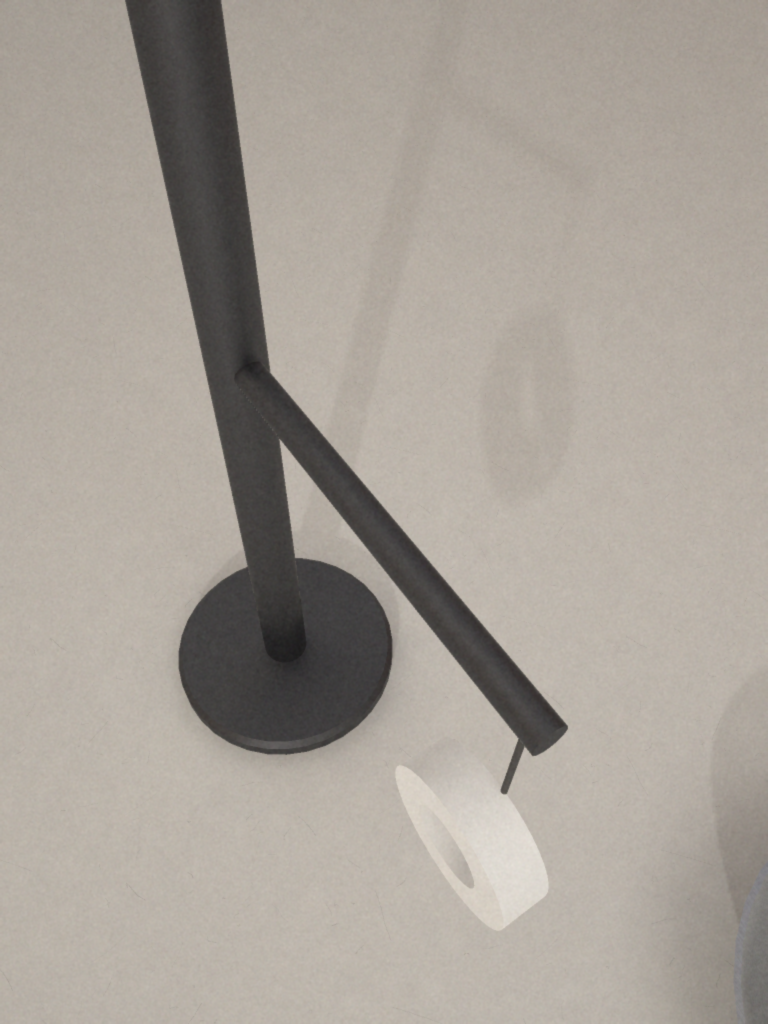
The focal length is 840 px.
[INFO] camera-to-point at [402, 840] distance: 43.5 centimetres.
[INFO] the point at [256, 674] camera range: 47.6 centimetres.
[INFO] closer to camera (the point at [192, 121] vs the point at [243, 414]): The point at [192, 121].
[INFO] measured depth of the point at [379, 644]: 48.8 centimetres.
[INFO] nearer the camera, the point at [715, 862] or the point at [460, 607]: The point at [460, 607].
